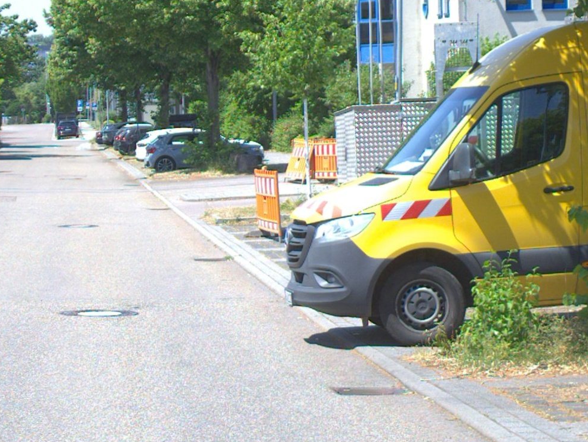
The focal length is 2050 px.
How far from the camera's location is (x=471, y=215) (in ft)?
54.3

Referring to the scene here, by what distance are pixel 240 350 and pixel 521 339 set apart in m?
3.14

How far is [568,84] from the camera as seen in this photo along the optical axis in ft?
54.8

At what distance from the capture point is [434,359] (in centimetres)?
1573

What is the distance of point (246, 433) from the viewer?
12.2 m

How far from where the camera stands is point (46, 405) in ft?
44.0

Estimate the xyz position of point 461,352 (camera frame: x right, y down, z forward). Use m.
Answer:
(1.28, 1.00, 15.74)

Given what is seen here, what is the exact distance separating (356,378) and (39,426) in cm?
317

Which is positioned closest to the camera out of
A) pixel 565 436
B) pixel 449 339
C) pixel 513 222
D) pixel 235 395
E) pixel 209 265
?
pixel 565 436

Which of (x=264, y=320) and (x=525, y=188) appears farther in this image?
(x=264, y=320)

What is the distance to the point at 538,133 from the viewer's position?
1675 centimetres

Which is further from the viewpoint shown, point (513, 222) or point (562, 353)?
point (513, 222)

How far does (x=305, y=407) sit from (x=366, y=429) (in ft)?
3.72

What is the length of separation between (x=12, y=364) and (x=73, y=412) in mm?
3164

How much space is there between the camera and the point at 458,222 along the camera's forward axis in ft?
54.4

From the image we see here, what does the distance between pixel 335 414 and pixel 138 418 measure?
1243mm

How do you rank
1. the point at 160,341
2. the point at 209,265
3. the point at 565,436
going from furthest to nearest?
the point at 209,265 > the point at 160,341 > the point at 565,436

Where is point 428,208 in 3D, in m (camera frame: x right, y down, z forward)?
(1.09, -0.10, 16.56)

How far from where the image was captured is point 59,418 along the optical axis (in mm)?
12790

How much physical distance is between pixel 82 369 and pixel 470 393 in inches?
135

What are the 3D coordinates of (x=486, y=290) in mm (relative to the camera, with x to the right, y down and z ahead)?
(1566, 565, 16743)

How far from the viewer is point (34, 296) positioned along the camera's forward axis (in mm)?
22979

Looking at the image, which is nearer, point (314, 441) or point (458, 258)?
point (314, 441)
